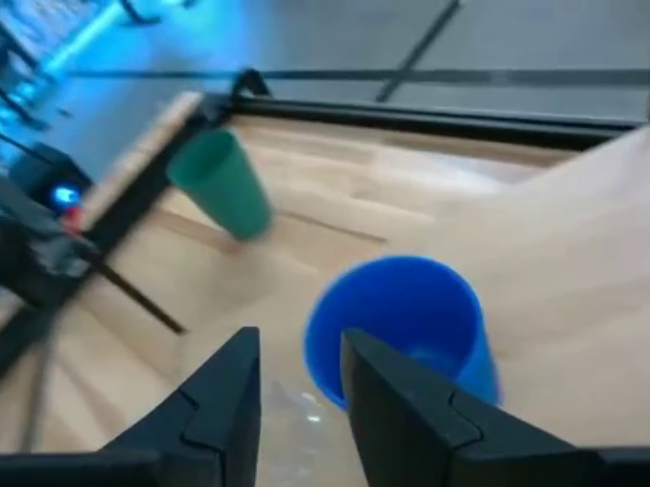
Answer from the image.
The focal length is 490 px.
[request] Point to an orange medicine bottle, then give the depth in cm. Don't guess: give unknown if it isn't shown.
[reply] unknown
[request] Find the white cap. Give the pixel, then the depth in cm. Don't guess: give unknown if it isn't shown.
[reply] unknown
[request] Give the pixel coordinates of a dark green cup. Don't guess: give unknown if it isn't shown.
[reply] [224, 181]
